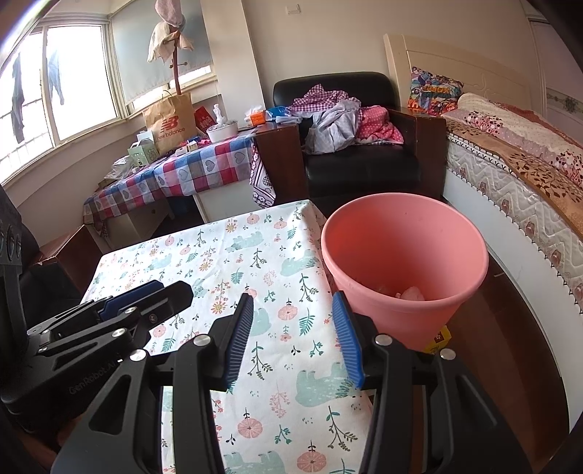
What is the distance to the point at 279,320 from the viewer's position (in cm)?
24.0

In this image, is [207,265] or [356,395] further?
[207,265]

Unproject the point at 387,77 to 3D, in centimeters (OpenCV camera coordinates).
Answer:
(64.3, -110.0, 112.2)

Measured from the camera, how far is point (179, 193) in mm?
1037

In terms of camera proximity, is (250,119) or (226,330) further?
(250,119)

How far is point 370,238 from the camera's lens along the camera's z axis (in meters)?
0.356

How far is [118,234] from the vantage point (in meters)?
1.205

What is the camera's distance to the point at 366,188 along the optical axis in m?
0.973

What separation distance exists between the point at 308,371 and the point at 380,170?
95.0 centimetres

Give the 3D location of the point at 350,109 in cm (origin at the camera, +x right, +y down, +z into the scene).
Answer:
(29.8, -67.2, 99.2)

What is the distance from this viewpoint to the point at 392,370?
0.197 feet

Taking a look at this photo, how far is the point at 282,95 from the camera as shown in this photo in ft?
3.936

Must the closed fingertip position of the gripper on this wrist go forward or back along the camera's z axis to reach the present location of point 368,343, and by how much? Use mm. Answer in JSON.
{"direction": "back", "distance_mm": 53}

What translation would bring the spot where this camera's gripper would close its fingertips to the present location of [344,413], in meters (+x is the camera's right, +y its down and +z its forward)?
(0.041, 0.104, 0.009)

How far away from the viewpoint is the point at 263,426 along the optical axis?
0.145 metres

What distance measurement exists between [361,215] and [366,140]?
0.863 m

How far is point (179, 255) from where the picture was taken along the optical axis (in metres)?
0.374

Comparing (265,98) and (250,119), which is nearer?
(250,119)

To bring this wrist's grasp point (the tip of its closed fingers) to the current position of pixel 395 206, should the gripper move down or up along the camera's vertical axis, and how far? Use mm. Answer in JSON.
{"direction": "up", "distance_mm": 92}

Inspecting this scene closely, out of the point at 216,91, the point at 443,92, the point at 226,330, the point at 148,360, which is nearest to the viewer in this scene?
the point at 148,360

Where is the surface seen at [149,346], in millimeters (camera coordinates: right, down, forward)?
(-192, 142, 230)

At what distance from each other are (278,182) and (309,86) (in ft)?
2.442

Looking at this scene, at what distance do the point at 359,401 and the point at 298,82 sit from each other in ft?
5.046

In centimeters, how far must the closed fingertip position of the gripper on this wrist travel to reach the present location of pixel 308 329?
10.8

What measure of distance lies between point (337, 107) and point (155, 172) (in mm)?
1016

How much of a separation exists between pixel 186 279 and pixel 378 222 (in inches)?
12.75

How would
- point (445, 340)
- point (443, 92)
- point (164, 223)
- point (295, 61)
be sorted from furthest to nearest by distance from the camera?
point (164, 223) → point (295, 61) → point (443, 92) → point (445, 340)
